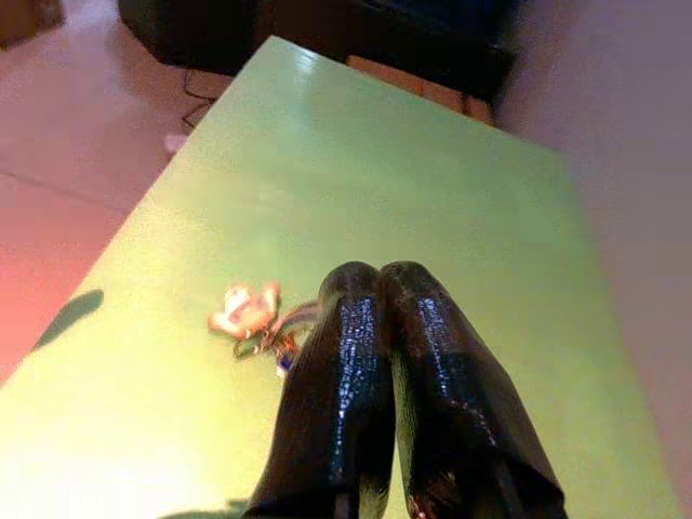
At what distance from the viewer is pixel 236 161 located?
402 millimetres

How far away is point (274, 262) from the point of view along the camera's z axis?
33.7 centimetres

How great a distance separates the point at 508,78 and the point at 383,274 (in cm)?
92.4

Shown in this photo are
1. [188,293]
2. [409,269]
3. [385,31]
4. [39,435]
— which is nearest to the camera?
[409,269]

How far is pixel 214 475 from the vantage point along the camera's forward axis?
0.234 meters

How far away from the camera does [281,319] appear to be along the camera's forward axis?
0.998ft

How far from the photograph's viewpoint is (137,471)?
0.738ft

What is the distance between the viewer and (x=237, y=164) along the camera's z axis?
15.71 inches

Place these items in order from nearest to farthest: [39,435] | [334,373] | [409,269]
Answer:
[334,373], [409,269], [39,435]

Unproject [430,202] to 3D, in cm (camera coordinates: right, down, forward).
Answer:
(8.7, -5.3, 45.0)

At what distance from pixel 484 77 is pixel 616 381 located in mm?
714

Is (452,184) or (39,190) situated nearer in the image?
(452,184)

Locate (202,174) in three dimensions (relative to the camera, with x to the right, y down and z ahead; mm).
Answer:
(-123, -69, 378)

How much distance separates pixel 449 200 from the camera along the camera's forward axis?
1.519ft

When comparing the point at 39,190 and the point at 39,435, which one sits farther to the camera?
the point at 39,190

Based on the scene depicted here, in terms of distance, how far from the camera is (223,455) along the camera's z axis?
9.49 inches

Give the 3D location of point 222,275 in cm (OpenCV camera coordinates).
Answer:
(-8.9, 1.5, 31.6)

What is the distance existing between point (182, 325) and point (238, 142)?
0.207 m

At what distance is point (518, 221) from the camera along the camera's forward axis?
47.9 cm

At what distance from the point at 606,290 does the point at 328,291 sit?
0.447 m

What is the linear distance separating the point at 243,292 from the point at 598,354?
0.306m

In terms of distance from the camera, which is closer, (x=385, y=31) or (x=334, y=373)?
(x=334, y=373)

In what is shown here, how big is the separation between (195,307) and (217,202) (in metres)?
0.103
